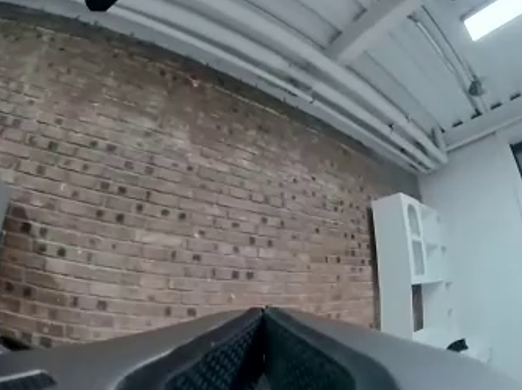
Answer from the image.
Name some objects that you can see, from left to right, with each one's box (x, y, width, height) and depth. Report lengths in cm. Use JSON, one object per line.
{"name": "white cabinet", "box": [373, 194, 86, 152], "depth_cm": 186.7}
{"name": "white shelf", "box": [420, 205, 25, 41], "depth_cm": 186.2}
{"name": "white shelf", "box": [423, 244, 27, 39], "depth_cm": 176.2}
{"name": "white shelf", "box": [423, 282, 32, 47], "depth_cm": 175.2}

